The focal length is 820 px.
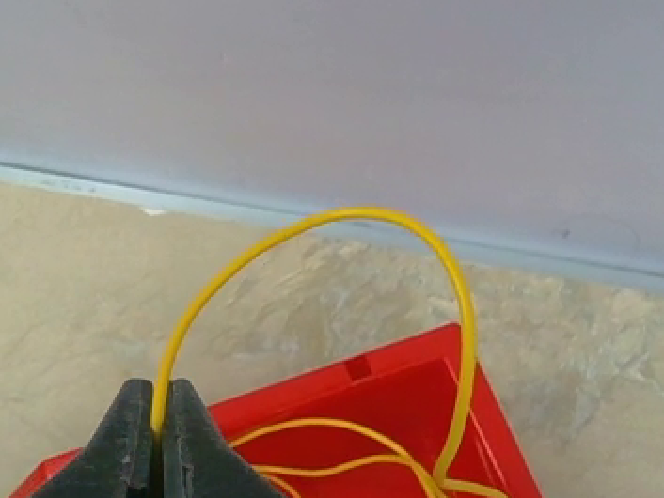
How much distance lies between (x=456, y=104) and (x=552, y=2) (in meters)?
0.05

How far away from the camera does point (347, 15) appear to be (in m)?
0.26

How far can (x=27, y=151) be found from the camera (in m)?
0.37

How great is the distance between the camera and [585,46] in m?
0.26

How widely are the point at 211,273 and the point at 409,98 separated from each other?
121 mm

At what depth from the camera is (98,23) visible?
0.28 metres

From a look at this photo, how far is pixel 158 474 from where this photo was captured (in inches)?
3.80

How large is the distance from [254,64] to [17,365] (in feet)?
0.55

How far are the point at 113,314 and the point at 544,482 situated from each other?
0.613 feet

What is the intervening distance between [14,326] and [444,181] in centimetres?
19.4

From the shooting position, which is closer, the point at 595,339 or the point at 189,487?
the point at 189,487

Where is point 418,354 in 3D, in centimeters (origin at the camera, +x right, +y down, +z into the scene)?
(2.6, 3.3, 26.3)

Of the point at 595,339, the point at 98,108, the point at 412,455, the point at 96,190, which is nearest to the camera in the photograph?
the point at 412,455

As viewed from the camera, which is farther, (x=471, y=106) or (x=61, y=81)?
(x=61, y=81)

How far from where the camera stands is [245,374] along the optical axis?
34.1cm

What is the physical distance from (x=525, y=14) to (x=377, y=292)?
14.3 cm

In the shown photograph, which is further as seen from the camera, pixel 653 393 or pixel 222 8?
pixel 653 393

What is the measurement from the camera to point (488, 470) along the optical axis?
253 mm

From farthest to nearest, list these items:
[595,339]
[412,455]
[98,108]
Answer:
[595,339] → [98,108] → [412,455]

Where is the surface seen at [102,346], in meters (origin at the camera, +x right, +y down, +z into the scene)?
(-0.100, 0.042, 0.345)

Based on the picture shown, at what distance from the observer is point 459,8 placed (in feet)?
0.81

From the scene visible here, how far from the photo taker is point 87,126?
0.34 m

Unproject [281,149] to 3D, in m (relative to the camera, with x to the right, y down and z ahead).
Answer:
(-0.022, -0.040, 0.335)
